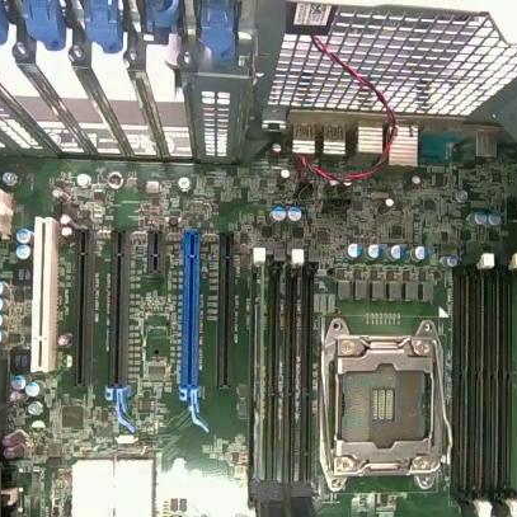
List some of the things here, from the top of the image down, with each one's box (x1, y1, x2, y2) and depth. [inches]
blue plastic clip: [85, 0, 123, 53], 6.9 in
blue plastic clip: [201, 0, 236, 62], 6.9 in
red and black wire: [297, 36, 398, 183], 11.6 in
silver CPU socket: [319, 318, 451, 490], 11.9 in
blue plastic clip: [105, 385, 136, 433], 11.0 in

